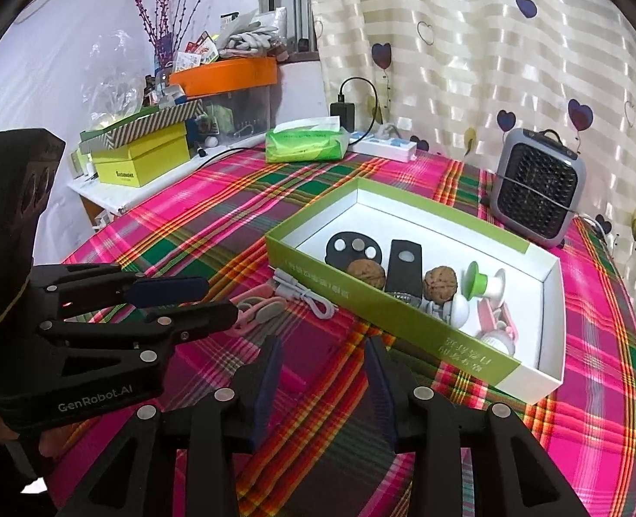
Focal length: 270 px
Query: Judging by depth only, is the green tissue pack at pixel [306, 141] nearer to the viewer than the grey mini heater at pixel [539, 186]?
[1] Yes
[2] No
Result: 2
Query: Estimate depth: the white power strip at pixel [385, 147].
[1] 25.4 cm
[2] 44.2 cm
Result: 2
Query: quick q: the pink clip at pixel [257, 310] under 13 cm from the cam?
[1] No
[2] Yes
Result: 1
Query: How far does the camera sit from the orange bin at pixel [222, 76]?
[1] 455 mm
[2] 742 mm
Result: 1
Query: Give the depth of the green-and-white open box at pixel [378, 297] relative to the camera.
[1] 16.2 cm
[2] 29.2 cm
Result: 1
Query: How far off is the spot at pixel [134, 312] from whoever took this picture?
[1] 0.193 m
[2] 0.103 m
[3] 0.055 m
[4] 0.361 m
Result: 1
